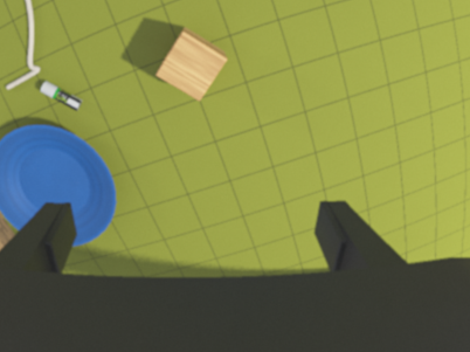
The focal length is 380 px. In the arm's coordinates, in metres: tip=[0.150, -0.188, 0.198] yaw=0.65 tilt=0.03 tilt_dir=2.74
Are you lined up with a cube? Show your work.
Cube: pixel (192, 63)
Going straight down, the gripper lands at: (198, 68)
Gap right in the image ≈ -0.005 m
Gap up in the image ≈ 0.005 m
Image right, in the arm's axes = (cos(yaw), sin(yaw)) = (cos(0.65), sin(0.65)) = (0.796, 0.605)
Image up, in the arm's axes = (-sin(yaw), cos(yaw)) = (-0.605, 0.796)
Move = gap right × image right + gap up × image up = -0.005 × (0.796, 0.605) + 0.005 × (-0.605, 0.796) = (-0.007, 0.001) m
New position = tip + move = (0.150, -0.188) + (-0.007, 0.001) = (0.143, -0.187) m
Length of the move = √((-0.007)² + 0.001²) = 0.007 m
Lined up (within 0.02 m)? 0.007 < 0.02, so yes
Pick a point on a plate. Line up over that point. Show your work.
Plate: pixel (52, 177)
Going straight down, the gripper lands at: (198, 68)
Gap right in the image ≈ -0.189 m
Gap up in the image ≈ -0.146 m
Image right, in the arm's axes = (cos(yaw), sin(yaw)) = (cos(0.65), sin(0.65)) = (0.796, 0.605)
Image up, in the arm's axes = (-sin(yaw), cos(yaw)) = (-0.605, 0.796)
Move = gap right × image right + gap up × image up = -0.189 × (0.796, 0.605) + (-0.146) × (-0.605, 0.796) = (-0.062, -0.231) m
New position = tip + move = (0.150, -0.188) + (-0.062, -0.231) = (0.088, -0.419) m
Length of the move = √((-0.062)² + (-0.231)²) = 0.239 m
Lined up already (within 0.02 m)? 0.239 ≥ 0.02, so no
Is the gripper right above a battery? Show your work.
Battery: pixel (61, 96)
Going straight down, the gripper lands at: (198, 68)
Gap right in the image ≈ -0.156 m
Gap up in the image ≈ -0.036 m
Image right, in the arm's axes = (cos(yaw), sin(yaw)) = (cos(0.65), sin(0.65)) = (0.796, 0.605)
Image up, in the arm's axes = (-sin(yaw), cos(yaw)) = (-0.605, 0.796)
Move = gap right × image right + gap up × image up = -0.156 × (0.796, 0.605) + (-0.036) × (-0.605, 0.796) = (-0.102, -0.123) m
New position = tip + move = (0.150, -0.188) + (-0.102, -0.123) = (0.048, -0.311) m
Length of the move = √((-0.102)² + (-0.123)²) = 0.160 m
Lined up (within 0.02 m)? 0.160 ≥ 0.02, so no
